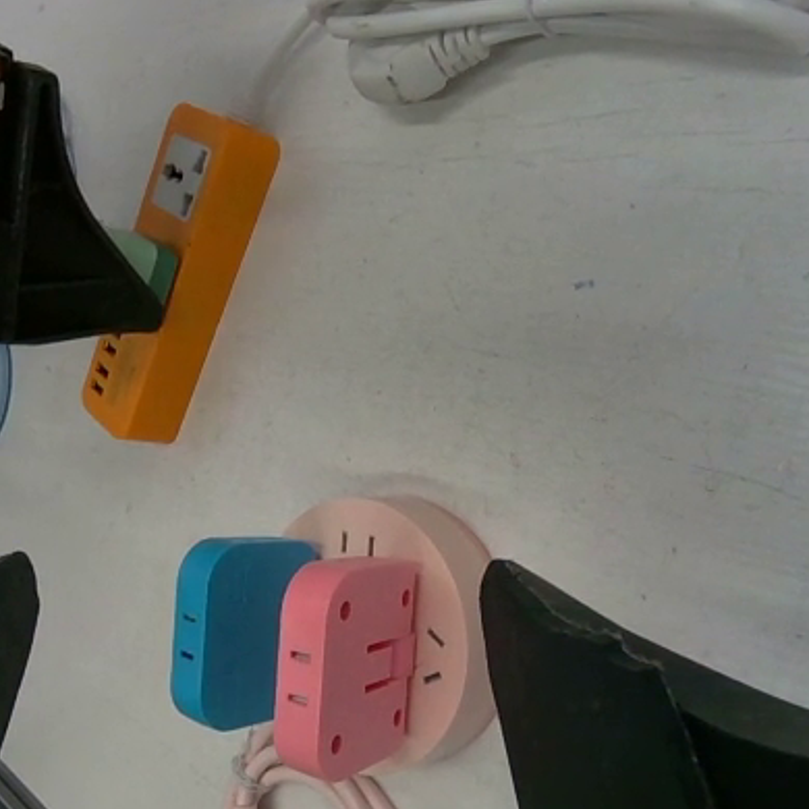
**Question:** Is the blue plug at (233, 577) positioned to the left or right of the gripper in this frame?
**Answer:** Left.

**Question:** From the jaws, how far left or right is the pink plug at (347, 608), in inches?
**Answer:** Right 0.9 inches.

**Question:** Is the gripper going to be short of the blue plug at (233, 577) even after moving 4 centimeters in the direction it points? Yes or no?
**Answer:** Yes.

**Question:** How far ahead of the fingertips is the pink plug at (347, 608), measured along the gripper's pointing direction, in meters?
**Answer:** 0.043 meters.

